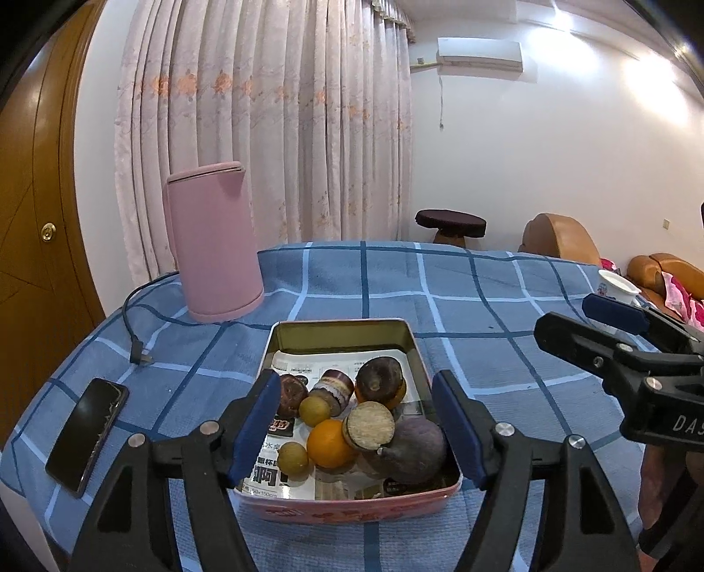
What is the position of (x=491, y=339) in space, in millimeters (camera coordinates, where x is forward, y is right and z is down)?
(337, 189, 49)

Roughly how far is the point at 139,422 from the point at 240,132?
3.720ft

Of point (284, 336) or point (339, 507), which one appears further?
point (284, 336)

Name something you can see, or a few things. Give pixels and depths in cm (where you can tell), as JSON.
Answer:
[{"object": "pink metal tin", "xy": [413, 343], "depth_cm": 26.4}, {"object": "purple fruit", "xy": [413, 448], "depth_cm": 15.6}, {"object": "black phone", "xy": [88, 433]}, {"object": "pink kettle", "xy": [211, 242], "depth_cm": 32.7}]

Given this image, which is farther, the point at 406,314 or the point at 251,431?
the point at 406,314

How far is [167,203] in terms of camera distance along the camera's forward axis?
299mm

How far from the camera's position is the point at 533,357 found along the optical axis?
0.299 meters

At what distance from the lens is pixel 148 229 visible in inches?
27.14

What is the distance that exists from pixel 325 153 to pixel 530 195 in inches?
76.89

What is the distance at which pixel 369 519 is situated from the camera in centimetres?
14.3

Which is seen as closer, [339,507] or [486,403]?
[339,507]

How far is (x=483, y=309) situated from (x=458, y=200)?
236.7 cm

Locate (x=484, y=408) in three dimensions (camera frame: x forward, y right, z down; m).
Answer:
(0.084, 0.046, 0.038)

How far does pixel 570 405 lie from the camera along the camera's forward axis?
0.219m

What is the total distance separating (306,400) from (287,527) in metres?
0.107

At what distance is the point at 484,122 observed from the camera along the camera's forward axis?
189.9cm

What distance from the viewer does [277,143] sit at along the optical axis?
42.41 inches

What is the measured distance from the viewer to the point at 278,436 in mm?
207
